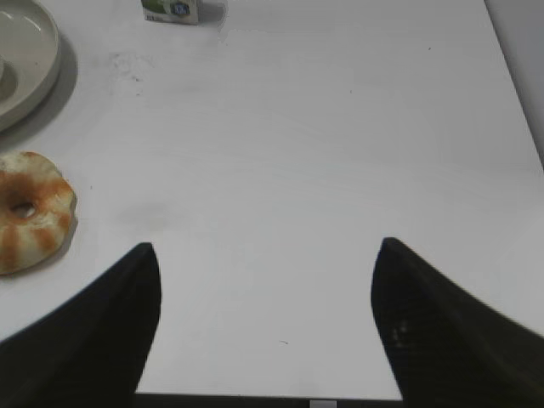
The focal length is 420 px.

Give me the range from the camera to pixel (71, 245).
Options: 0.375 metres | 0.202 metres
0.375 metres

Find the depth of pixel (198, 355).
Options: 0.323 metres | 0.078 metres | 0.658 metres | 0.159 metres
0.323 metres

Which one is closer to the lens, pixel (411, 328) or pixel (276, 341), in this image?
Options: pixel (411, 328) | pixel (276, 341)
pixel (411, 328)

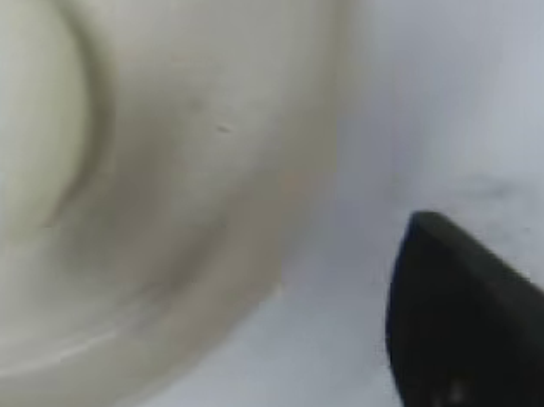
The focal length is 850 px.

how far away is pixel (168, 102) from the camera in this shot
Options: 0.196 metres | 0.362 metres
0.196 metres

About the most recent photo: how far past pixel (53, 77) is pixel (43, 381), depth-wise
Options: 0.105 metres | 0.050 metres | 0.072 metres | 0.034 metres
0.034 metres

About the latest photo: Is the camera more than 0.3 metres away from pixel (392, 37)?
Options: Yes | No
No

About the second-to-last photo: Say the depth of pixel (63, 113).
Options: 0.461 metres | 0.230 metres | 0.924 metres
0.461 metres

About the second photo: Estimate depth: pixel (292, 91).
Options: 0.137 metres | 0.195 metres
0.195 metres

